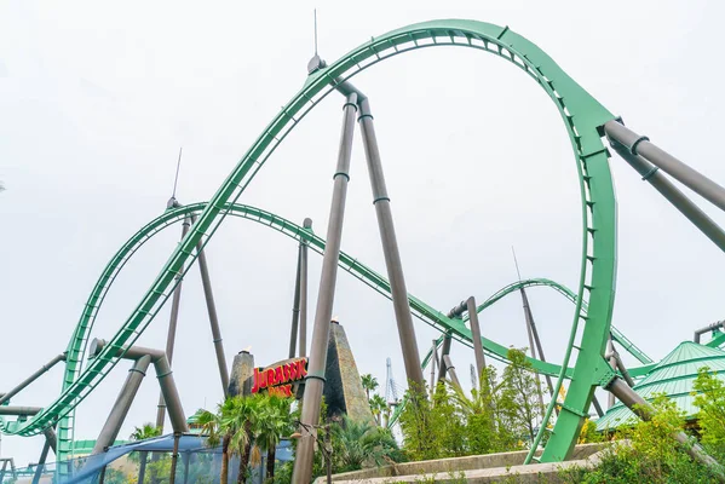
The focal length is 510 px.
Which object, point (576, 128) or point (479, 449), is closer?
point (576, 128)

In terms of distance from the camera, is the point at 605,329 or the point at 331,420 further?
the point at 331,420

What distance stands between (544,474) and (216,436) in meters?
9.12

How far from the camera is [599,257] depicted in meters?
8.64

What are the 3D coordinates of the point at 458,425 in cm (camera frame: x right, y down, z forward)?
(269, 517, 1440)

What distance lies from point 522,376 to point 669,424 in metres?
10.2

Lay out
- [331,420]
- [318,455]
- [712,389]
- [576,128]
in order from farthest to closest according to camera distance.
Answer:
[331,420], [318,455], [576,128], [712,389]

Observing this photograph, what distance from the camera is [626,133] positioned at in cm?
892

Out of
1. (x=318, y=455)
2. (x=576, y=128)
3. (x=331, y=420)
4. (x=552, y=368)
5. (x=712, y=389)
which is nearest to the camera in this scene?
(x=712, y=389)

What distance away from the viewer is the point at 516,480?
740 centimetres

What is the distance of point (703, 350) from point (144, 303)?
18287 mm

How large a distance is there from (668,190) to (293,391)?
12.7 m

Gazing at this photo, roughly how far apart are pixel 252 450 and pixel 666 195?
35.4 ft

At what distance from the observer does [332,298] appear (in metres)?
13.2

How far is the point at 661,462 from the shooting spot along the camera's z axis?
6.85m

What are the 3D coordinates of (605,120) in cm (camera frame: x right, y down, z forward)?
(445, -223, 935)

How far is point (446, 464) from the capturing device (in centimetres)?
1137

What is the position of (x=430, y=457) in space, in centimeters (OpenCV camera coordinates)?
(181, 578, 1366)

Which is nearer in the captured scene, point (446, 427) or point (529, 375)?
point (446, 427)

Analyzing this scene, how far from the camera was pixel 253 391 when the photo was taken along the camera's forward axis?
19020 mm

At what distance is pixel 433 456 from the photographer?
13670 millimetres

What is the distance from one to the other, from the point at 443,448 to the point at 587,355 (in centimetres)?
692

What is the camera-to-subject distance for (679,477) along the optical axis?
6.34 m
